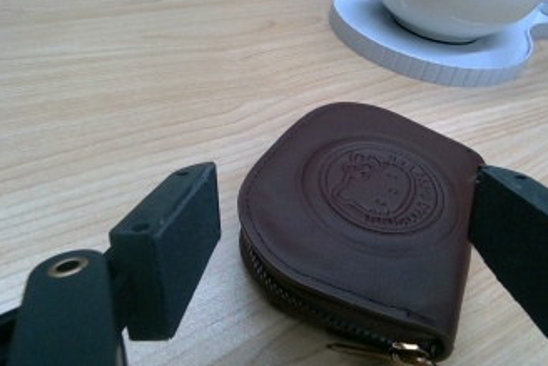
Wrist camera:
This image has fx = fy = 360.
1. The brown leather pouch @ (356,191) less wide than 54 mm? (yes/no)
No.
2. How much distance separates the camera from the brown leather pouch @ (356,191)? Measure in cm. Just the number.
14.0
